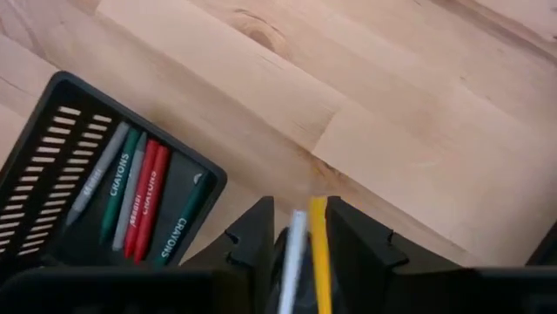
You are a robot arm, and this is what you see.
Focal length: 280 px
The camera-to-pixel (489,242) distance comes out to 19.0 centimetres.
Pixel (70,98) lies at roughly 16.3 centimetres from the camera.
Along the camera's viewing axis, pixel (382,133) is 19.3 centimetres out.
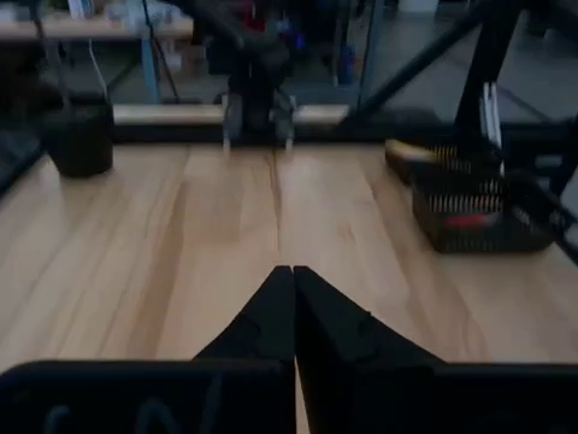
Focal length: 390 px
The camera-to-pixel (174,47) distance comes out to 348.9 centimetres.
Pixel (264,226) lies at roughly 49.5 centimetres from the camera.
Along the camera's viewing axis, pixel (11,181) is 54.5 centimetres out.
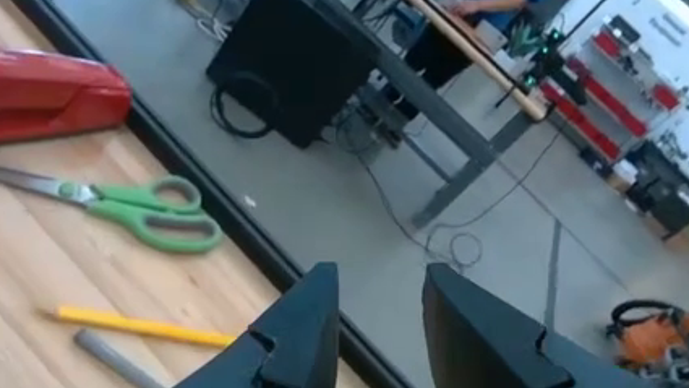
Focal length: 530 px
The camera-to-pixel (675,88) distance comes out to 399.2 centimetres.
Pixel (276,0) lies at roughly 212.2 centimetres from the camera.
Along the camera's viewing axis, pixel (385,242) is 244.4 centimetres out.
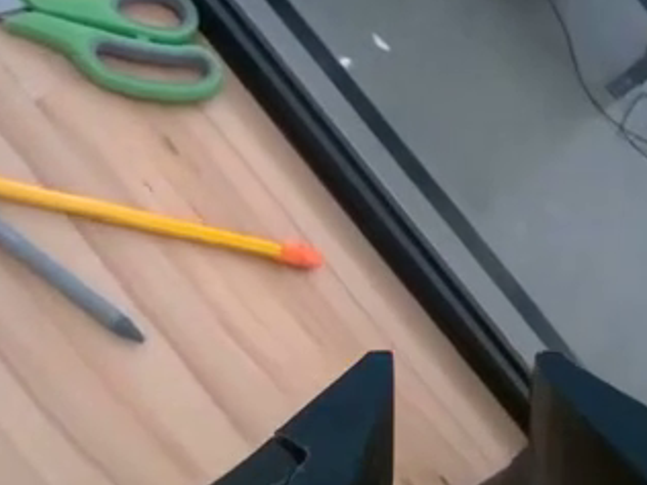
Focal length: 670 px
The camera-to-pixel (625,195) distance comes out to 217.1 centimetres.
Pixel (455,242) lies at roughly 166.0 centimetres from the camera.
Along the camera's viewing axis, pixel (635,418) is 7.5 centimetres out.
